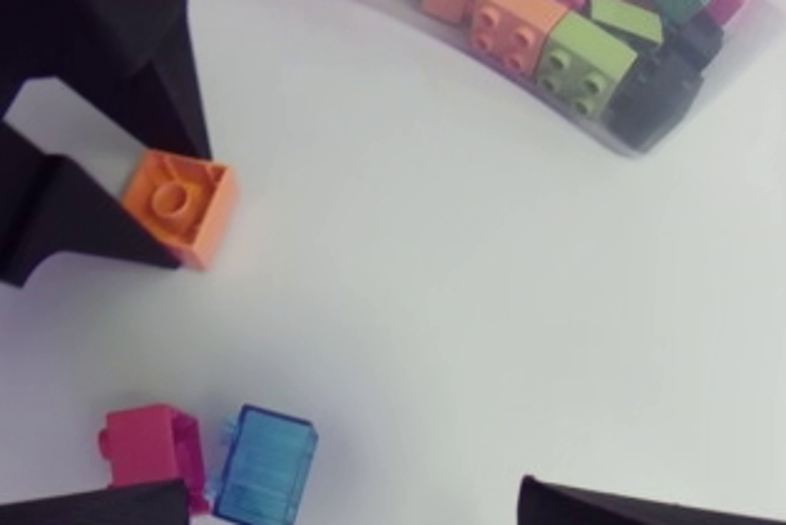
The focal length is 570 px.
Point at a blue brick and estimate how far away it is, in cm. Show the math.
Pixel: (264, 473)
Edges: (225, 459), (304, 482)
Size in the image = sqrt((304 - 225)^2 + (482 - 459)^2) = 82 px
True size: about 2.1 cm
Distance from the camera = focal length * true size / size in the image = 570 * 2.1 / 82 = 14.6 cm
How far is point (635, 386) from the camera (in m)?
0.18
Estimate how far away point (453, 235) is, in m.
0.19
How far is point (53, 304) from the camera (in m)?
0.18
